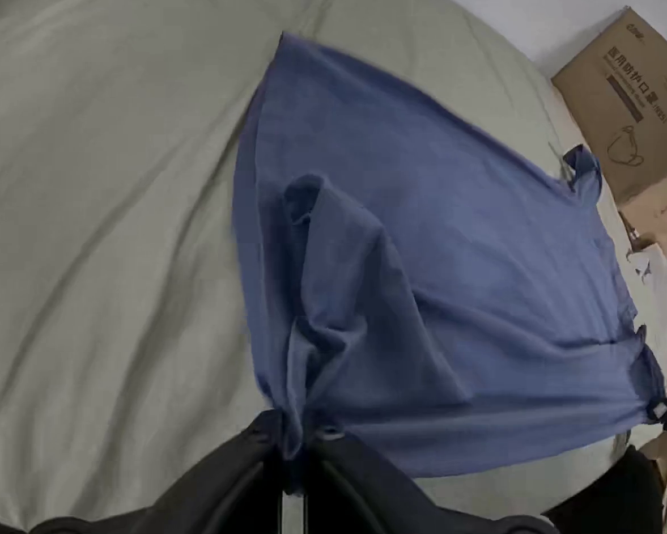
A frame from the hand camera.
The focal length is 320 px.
So how far away from us is pixel (37, 180) in this picture? Tell me briefly.
Answer: That's 12.0 cm.
Give me the depth of pixel (123, 464). Tell me briefly.
Answer: Its depth is about 10.0 cm.
What distance separates pixel (266, 73) from the camera? Tell me briefly.
Answer: The depth is 22.1 cm.
Tell me the distance from the viewpoint to pixel (94, 401). Tell me briefly.
Answer: Approximately 10.5 cm.
